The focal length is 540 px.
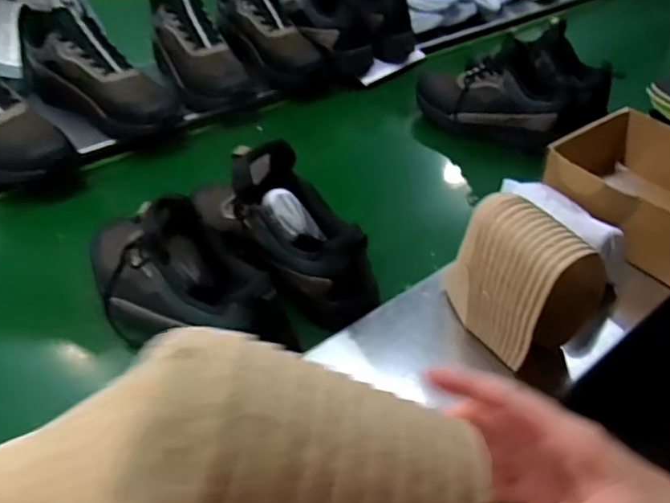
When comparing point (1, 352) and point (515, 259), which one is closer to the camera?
point (515, 259)

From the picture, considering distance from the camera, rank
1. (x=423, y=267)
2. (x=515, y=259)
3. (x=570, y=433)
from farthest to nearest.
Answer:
1. (x=423, y=267)
2. (x=515, y=259)
3. (x=570, y=433)

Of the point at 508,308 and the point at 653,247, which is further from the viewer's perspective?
the point at 653,247

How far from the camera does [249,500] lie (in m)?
0.143

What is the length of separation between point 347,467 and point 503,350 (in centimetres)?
46.5

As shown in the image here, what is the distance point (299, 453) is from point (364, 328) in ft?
1.685

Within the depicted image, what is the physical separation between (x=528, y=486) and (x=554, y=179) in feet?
1.920

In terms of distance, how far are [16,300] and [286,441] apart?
892 millimetres

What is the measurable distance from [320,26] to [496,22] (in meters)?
0.552

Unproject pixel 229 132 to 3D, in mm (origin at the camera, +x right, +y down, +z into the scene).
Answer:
(-180, -205, 1066)

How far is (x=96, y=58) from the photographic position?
3.137 feet

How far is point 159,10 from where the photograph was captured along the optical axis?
106.3 centimetres

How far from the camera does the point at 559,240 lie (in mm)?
477

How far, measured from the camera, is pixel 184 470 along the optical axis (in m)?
0.141

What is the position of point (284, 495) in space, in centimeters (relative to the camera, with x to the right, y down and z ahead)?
(-1.3, 6.6, 14.5)

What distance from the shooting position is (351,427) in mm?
161

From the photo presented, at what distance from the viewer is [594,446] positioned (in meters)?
0.226

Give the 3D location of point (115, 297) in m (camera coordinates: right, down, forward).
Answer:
(-0.248, 0.059, 0.683)

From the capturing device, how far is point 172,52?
1037 millimetres

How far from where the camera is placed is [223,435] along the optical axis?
14.7 centimetres

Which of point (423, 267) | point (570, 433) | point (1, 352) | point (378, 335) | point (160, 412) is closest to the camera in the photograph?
point (160, 412)

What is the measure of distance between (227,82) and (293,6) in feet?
0.860

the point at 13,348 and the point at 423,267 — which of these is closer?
the point at 423,267
